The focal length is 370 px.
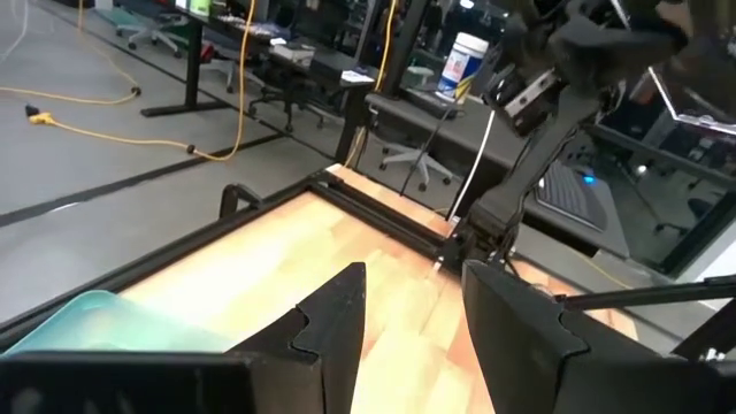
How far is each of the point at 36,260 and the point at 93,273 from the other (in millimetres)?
214

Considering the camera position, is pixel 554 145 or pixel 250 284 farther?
pixel 554 145

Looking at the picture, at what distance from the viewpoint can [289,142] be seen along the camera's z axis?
10.325 ft

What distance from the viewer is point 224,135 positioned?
2.887 m

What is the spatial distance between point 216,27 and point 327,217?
6.564 feet

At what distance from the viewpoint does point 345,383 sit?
0.076 meters

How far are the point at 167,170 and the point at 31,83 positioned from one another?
1.352 meters

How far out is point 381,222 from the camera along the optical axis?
2.507ft

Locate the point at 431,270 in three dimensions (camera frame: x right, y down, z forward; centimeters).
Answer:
(11.3, 11.2, 70.1)

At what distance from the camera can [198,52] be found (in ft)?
9.422

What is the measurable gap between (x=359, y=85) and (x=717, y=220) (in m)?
2.953

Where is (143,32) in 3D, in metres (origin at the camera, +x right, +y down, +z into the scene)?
(-2.498, -1.952, 4.025)

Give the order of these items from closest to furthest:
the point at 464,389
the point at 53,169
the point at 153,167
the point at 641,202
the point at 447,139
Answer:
the point at 464,389, the point at 447,139, the point at 53,169, the point at 153,167, the point at 641,202

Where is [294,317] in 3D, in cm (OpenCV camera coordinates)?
(-1.4, 2.0, 6.8)

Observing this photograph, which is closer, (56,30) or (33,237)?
(33,237)

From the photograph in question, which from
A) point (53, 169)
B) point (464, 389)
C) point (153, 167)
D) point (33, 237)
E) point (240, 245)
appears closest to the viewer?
point (464, 389)

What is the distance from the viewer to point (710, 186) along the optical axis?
2.972 m

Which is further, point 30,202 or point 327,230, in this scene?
point 30,202

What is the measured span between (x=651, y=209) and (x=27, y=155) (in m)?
4.509

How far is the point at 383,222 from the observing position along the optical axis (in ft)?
2.511

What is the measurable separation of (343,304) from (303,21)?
12.122 ft

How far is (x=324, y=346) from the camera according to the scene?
0.193 feet

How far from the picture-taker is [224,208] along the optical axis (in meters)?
0.675
